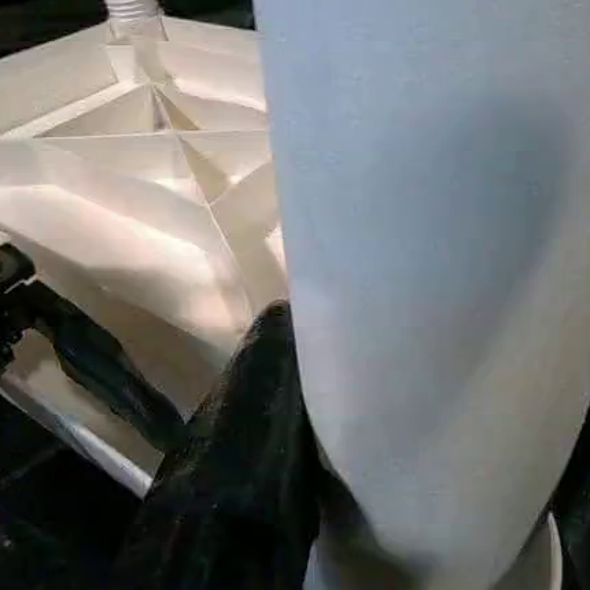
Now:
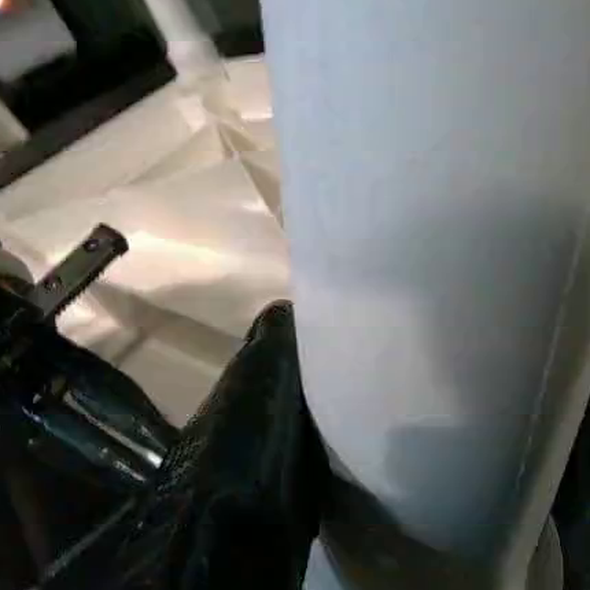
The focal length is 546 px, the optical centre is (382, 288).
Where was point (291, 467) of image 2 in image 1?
on the gripper
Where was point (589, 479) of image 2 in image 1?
on the gripper
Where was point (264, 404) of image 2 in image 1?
on the gripper
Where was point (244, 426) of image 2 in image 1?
on the gripper
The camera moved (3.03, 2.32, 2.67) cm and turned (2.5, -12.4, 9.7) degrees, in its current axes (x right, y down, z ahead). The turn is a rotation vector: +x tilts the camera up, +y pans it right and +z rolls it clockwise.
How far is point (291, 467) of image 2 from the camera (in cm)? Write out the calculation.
Match in image 1: it moves with the camera, so can't triangulate
Depth ≈ 6.7 cm
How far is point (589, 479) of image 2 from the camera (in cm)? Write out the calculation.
Match in image 1: it moves with the camera, so can't triangulate
Depth ≈ 7.3 cm
